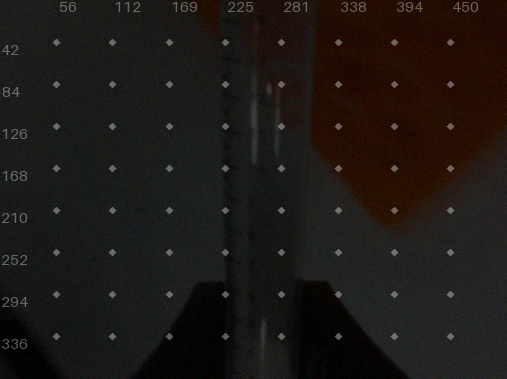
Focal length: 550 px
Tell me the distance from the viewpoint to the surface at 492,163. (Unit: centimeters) 31.4 centimeters
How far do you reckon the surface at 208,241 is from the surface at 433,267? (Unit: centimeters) 12.8 centimeters
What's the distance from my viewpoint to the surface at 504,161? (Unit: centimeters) 31.4 centimeters
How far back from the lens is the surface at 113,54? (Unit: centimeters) 32.2 centimeters
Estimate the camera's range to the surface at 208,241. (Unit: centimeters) 32.2 centimeters
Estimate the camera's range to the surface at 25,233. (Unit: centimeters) 32.6 centimeters
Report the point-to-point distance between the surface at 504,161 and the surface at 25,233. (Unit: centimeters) 27.8 centimeters
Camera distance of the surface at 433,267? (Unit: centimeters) 31.4 centimeters
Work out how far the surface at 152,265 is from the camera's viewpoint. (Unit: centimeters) 32.3 centimeters
